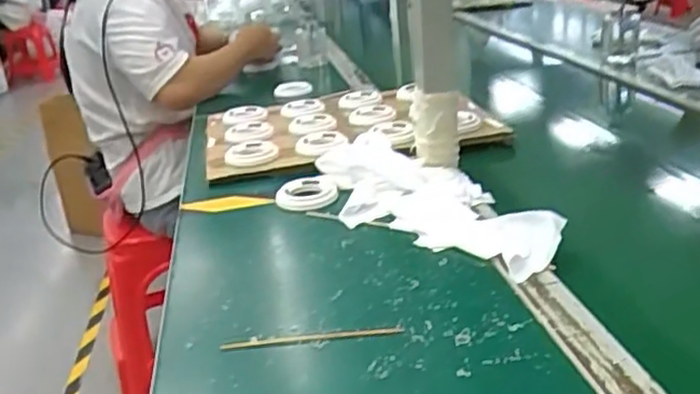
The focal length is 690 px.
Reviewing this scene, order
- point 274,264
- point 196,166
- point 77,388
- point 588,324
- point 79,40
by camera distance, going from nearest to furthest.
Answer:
1. point 588,324
2. point 274,264
3. point 196,166
4. point 79,40
5. point 77,388

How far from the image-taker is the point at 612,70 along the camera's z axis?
1479 millimetres

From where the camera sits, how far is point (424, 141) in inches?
34.58

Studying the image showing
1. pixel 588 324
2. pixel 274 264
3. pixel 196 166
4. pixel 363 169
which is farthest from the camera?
pixel 196 166

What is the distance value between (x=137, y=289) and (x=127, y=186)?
26.4cm

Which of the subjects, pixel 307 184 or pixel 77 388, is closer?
pixel 307 184

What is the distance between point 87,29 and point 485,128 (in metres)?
0.815

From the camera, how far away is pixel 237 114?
3.836ft

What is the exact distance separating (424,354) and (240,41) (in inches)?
46.07

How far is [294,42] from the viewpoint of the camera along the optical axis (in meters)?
1.775

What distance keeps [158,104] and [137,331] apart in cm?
61.6

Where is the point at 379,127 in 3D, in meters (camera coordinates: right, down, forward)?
(0.044, -0.103, 1.021)

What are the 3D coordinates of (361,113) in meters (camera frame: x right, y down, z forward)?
(0.019, -0.139, 1.147)

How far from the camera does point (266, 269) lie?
67.8cm

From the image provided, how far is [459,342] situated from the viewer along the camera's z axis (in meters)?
0.537

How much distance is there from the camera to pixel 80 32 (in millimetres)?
1398

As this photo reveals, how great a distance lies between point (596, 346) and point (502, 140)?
537 millimetres

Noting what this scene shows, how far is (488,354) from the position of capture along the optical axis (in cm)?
51.7

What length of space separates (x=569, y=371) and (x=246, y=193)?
0.502 metres

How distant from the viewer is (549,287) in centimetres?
60.0

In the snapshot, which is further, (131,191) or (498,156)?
(131,191)

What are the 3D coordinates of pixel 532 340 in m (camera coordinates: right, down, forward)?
(0.142, 0.112, 0.535)

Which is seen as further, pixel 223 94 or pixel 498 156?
pixel 223 94
